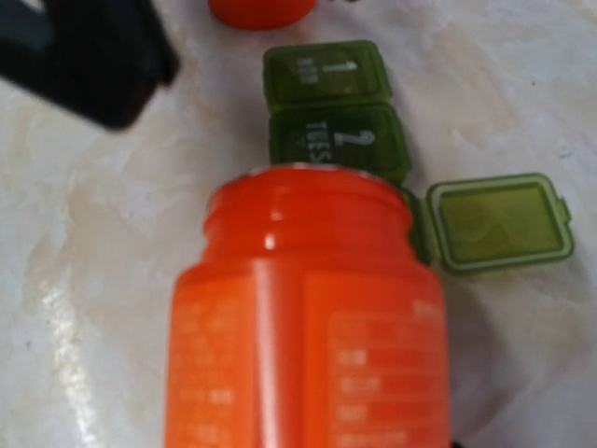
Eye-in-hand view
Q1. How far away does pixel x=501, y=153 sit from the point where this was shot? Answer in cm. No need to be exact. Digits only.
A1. 16

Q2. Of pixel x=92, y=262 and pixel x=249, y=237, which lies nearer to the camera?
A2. pixel x=249, y=237

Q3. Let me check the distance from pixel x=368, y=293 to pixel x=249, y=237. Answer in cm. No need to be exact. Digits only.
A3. 2

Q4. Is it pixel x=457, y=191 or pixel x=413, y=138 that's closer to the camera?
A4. pixel x=457, y=191

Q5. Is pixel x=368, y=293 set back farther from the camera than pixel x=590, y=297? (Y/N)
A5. N

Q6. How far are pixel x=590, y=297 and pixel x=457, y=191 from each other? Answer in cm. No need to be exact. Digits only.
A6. 6

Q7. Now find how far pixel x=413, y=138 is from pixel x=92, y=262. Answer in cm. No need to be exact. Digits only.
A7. 12

